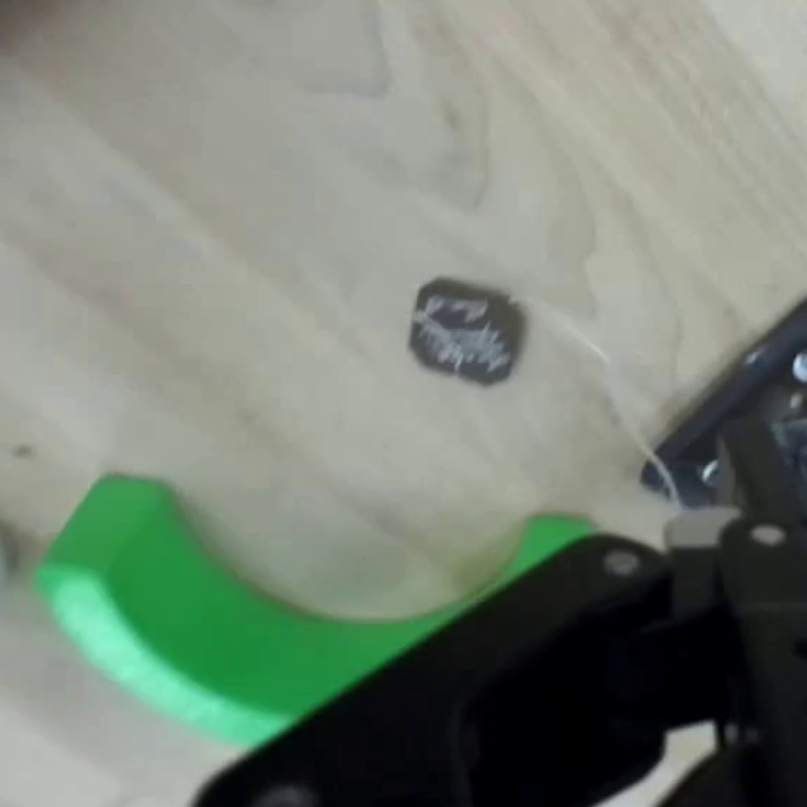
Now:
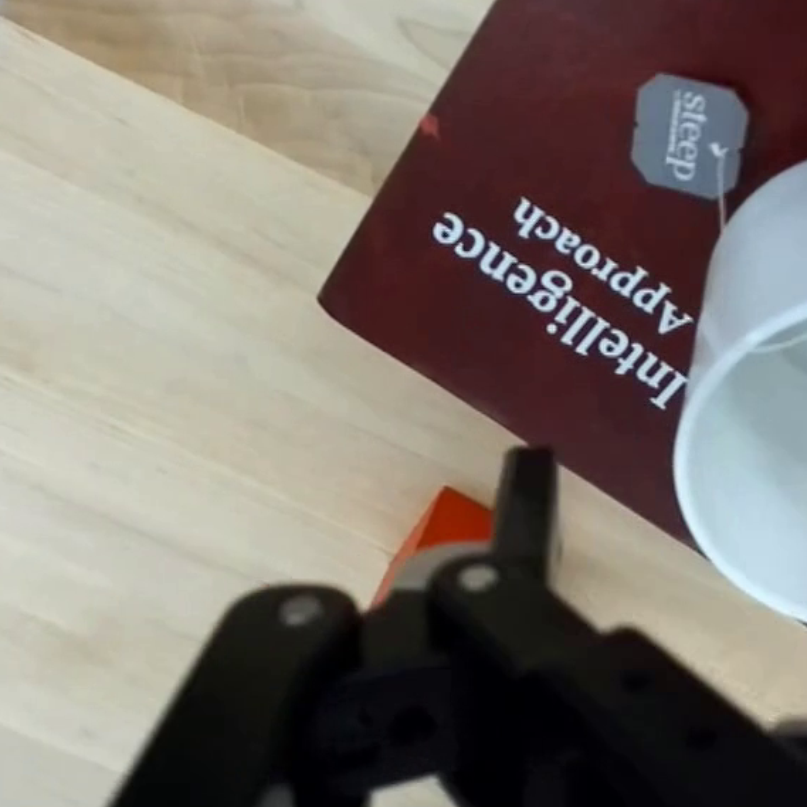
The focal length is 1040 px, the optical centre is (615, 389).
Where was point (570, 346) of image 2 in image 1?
out of view
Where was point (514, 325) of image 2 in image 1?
out of view
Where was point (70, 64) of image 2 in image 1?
out of view
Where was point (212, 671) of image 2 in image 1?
on the gripper
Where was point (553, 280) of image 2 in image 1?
out of view
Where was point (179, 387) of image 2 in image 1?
out of view
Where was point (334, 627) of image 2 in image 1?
on the gripper
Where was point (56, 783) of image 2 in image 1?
out of view
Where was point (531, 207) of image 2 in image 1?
out of view
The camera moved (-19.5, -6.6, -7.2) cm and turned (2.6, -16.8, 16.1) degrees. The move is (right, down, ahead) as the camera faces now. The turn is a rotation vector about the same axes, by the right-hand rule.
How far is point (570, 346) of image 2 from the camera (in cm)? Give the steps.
Same point in image 1: out of view, so can't triangulate
Estimated depth: about 29.0 cm
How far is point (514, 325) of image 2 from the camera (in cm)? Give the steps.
Same point in image 1: out of view, so can't triangulate
Estimated depth: about 28.9 cm
